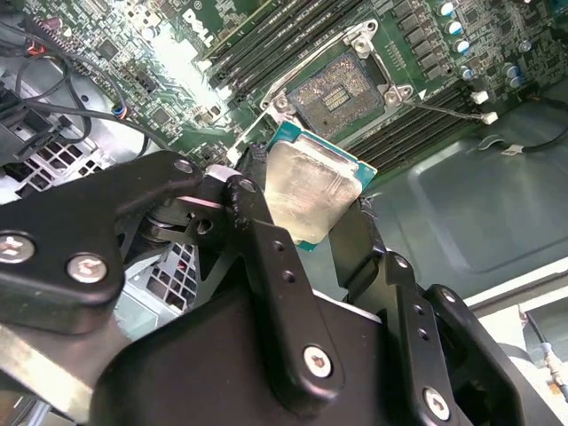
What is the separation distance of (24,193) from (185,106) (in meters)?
0.131

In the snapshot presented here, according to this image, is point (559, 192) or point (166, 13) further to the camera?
point (166, 13)

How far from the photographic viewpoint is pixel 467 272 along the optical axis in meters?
0.208

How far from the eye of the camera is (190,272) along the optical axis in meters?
0.351

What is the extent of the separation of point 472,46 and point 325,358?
268mm

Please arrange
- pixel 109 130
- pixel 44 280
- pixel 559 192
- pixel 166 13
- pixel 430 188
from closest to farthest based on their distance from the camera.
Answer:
pixel 44 280 < pixel 559 192 < pixel 166 13 < pixel 430 188 < pixel 109 130

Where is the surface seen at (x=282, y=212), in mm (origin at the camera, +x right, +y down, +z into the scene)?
(0, 0, 153)

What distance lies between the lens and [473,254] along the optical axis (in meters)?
0.215

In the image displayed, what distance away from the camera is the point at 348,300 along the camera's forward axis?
12.2 cm

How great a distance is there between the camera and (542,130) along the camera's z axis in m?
0.245

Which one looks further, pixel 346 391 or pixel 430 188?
pixel 430 188

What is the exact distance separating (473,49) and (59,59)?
0.303m

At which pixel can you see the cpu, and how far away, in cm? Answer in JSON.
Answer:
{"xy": [312, 189], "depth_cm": 14.6}

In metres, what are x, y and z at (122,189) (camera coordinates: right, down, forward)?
(-0.038, -0.005, 0.083)

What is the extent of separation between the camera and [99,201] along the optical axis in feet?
0.250

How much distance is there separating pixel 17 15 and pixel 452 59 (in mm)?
309

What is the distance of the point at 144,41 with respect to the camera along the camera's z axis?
252 millimetres

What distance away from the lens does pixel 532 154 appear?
0.789 ft
